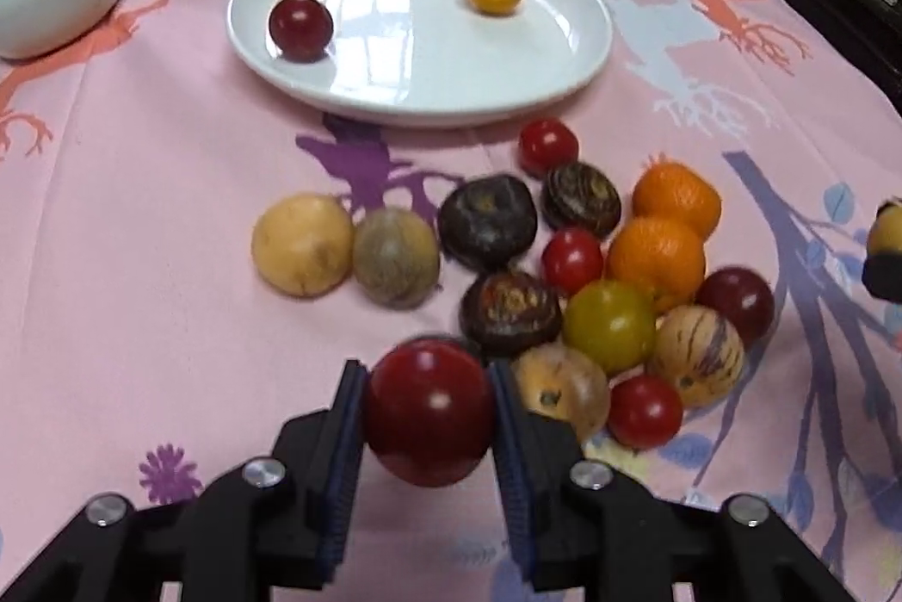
the round small fruit at pixel x=303, y=238 grasp width (m): 0.04
required jaw opening for the larger red fruit at pixel x=427, y=405 (m): 0.03
point-to-point distance the dark red fruit at pixel x=298, y=23–the larger red fruit at pixel x=427, y=405 (m): 0.26
